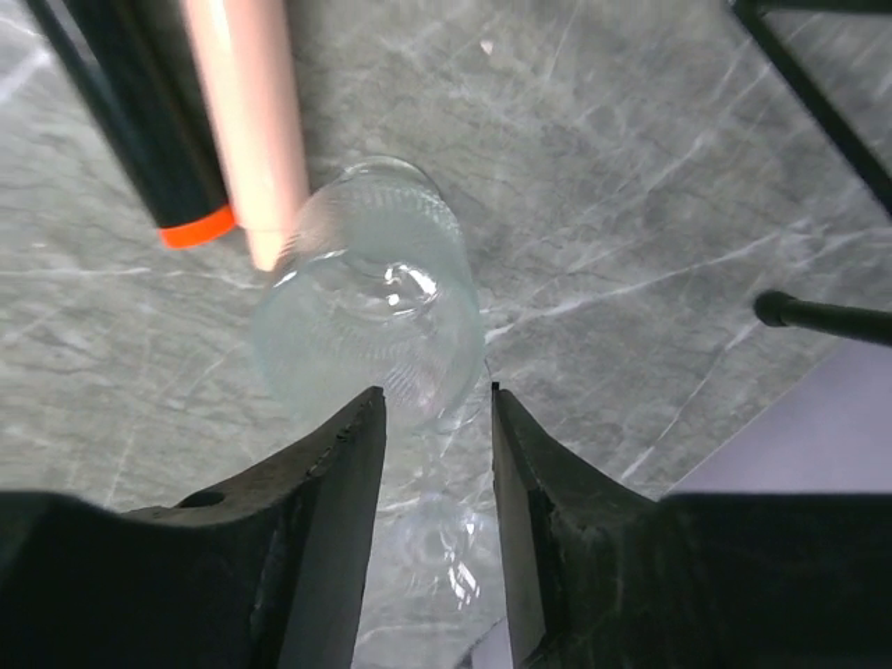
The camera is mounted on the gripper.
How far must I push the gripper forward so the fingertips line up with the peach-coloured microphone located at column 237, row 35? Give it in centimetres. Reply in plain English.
The peach-coloured microphone located at column 237, row 35 lies ahead of the gripper tips, along the gripper axis, by 11.1 cm.

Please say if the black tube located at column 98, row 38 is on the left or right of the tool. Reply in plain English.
To reach the black tube located at column 98, row 38, the hand has to go left.

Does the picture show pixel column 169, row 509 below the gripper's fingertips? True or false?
True.

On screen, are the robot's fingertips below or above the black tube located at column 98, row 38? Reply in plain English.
The robot's fingertips appear below the black tube located at column 98, row 38 in the frame.

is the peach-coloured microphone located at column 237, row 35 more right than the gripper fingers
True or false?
False.

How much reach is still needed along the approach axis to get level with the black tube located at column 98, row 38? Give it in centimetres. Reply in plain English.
The remaining forward travel before the fingers are even with the black tube located at column 98, row 38 is 10.9 cm.

